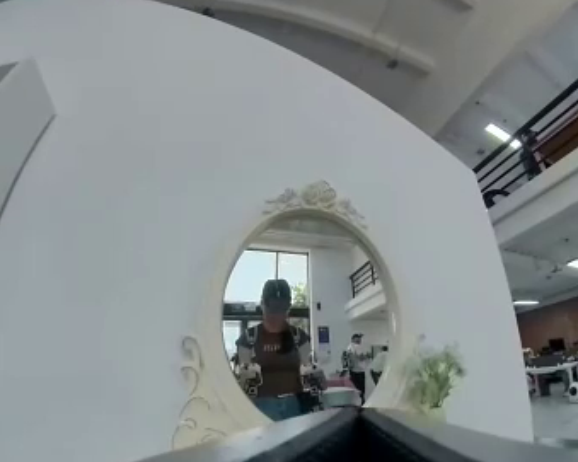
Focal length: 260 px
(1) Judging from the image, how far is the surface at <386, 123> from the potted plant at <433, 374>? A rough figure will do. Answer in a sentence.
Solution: A string stretched from the surface at <386, 123> to the potted plant at <433, 374> would measure 4 ft.
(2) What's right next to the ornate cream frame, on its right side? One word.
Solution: Plant
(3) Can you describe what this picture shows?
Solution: An ornate cream-framed mirror stands by a white wall with greenery beside it, reflecting a person in a dark cap, with an open office area and an upper-level railing off to the right.
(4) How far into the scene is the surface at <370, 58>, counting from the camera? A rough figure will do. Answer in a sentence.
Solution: Measured from the camera, the surface at <370, 58> is 14 ft away.
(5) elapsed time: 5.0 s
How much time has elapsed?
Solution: 5.0 s
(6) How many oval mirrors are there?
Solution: Just one
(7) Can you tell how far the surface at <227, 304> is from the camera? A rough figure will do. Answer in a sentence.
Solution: Looking through the camera, the surface at <227, 304> is about 2 ft away.
